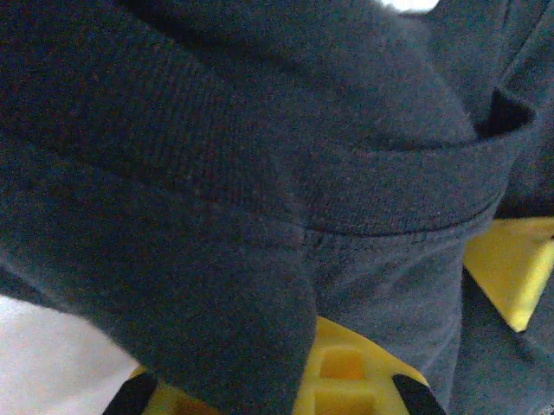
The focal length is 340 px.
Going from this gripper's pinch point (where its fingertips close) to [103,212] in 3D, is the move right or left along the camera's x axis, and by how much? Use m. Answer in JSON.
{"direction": "left", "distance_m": 0.028}

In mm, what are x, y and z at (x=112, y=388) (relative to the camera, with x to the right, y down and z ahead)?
(-43, 49, 92)

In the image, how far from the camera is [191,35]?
0.231 ft

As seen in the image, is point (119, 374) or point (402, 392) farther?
point (119, 374)

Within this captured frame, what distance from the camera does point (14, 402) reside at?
0.265 feet

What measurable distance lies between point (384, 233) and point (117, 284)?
0.211ft

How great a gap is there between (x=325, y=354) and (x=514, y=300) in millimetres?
81

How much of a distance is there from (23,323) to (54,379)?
1.7cm

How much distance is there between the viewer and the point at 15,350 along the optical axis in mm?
79

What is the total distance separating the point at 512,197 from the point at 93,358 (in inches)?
6.59

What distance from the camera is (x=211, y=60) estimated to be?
0.239ft

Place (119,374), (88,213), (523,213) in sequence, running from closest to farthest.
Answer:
(88,213) < (119,374) < (523,213)

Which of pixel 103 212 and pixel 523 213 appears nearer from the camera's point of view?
pixel 103 212

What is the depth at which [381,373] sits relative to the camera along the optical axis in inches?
2.46

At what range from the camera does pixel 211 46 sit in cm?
7.2

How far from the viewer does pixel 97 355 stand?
3.48 inches

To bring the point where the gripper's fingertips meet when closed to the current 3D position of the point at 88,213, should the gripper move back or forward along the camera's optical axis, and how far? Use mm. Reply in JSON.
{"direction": "back", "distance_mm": 39}

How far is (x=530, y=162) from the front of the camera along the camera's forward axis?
14.7 centimetres

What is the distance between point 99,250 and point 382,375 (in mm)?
54

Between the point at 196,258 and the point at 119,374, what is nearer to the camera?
the point at 196,258

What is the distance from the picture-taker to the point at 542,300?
0.357 ft

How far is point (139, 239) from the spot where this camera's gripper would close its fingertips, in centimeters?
5.3

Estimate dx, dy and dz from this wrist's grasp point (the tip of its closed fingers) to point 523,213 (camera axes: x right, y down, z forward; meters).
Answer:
(0.106, -0.033, 0.049)

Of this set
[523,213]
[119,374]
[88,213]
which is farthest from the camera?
[523,213]

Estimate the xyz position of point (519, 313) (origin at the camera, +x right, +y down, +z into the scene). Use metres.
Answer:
(0.083, 0.034, 0.112)

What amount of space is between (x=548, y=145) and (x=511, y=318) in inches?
3.31

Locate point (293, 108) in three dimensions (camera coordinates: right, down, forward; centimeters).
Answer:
(0.5, -2.4, 7.9)
